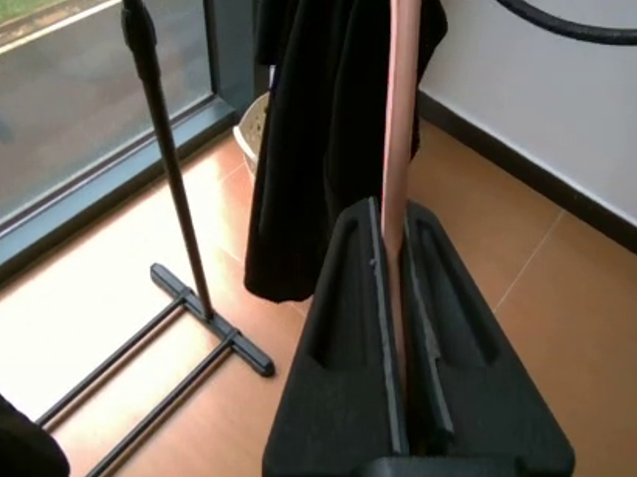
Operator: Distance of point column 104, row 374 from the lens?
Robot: Approximately 1186 millimeters
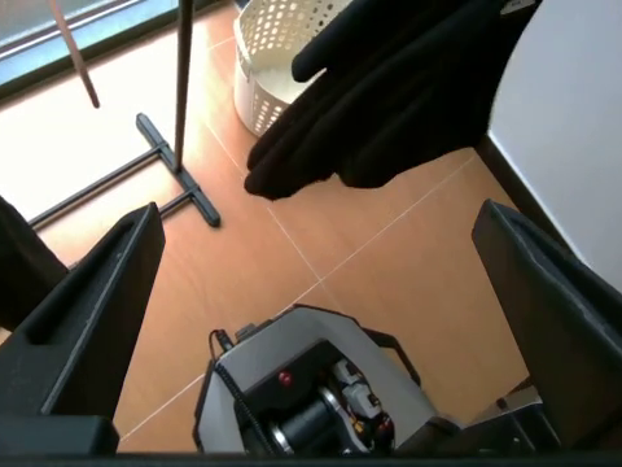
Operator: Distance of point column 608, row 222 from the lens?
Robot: Approximately 1398 millimeters
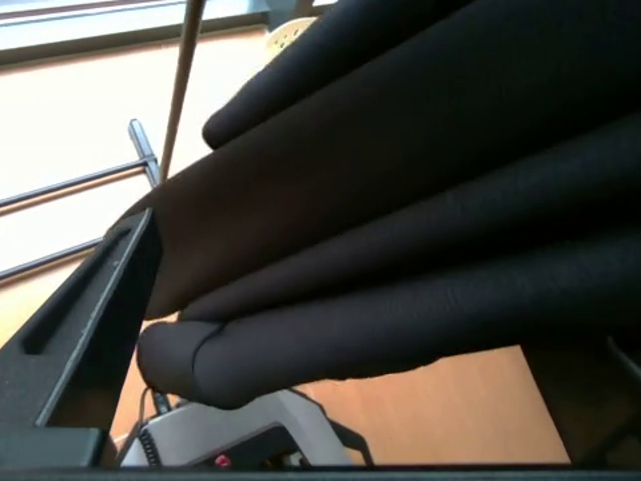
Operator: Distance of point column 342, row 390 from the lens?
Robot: Approximately 1208 millimeters
